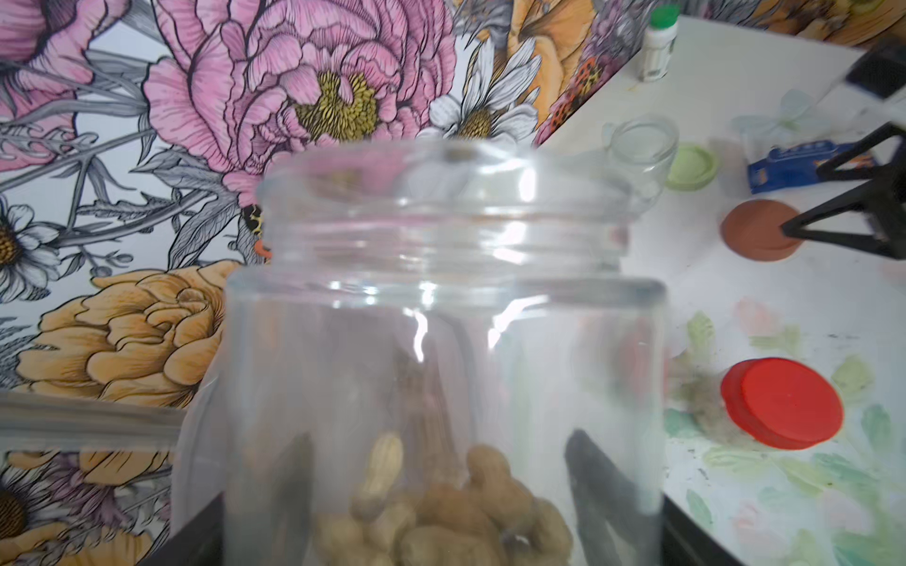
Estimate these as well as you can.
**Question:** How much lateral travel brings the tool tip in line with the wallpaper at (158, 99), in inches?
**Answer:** 10.2 in to the left, roughly.

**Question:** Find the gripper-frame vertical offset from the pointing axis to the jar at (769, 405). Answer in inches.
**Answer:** The gripper should go 5.1 in down.

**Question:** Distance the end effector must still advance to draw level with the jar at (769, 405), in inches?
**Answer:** Something like 5.2 in.

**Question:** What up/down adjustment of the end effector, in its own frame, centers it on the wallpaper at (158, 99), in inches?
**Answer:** It's 3.6 in up in the gripper's frame.

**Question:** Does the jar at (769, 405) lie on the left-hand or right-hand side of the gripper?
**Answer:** Hmm, right.

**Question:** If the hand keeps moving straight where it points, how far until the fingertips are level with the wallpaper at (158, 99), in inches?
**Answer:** About 10.3 in, forward only.

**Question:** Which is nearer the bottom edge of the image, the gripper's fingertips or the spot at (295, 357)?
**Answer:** The gripper's fingertips are nearer the bottom of the image than the spot at (295, 357).

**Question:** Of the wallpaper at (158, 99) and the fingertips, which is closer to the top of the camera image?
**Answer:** The wallpaper at (158, 99) is closer to the top edge than the fingertips.

